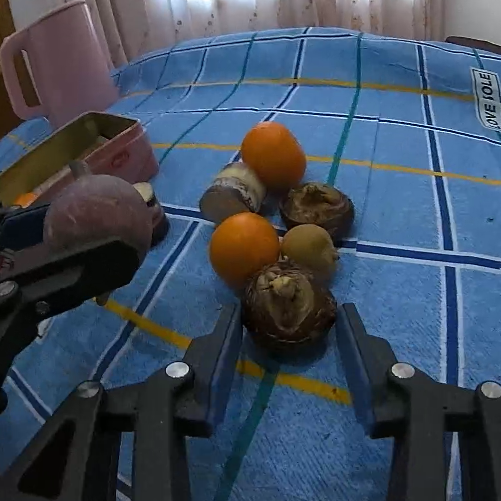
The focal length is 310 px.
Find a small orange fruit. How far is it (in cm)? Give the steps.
Position in the image: (273, 153)
Edge pixels: (256, 173), (295, 138)
Size in pixels = √((295 - 256)² + (173 - 138)²) = 52 px
True size ≈ 3.2 cm
Distance = focal length × true size / size in pixels = 310 × 3.2 / 52 = 19.1 cm
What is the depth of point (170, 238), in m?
0.18
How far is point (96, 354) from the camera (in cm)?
12.6
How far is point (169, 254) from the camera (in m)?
0.17
